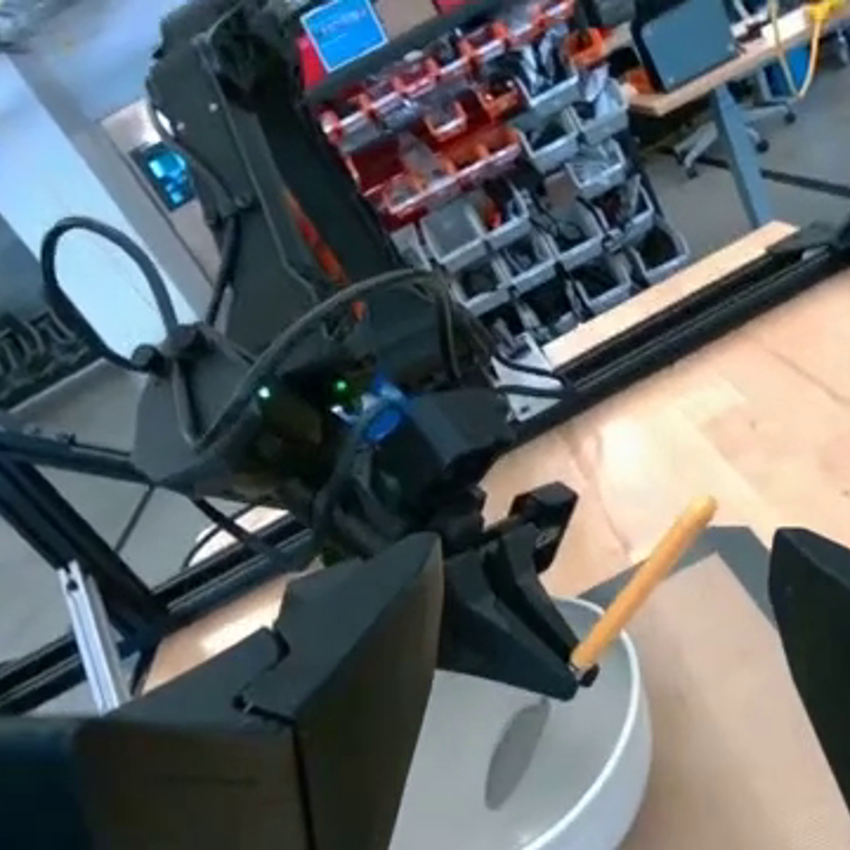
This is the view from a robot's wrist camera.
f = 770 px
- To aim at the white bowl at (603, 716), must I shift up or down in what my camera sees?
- Down.
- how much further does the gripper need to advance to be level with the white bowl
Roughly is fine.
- 21 centimeters.
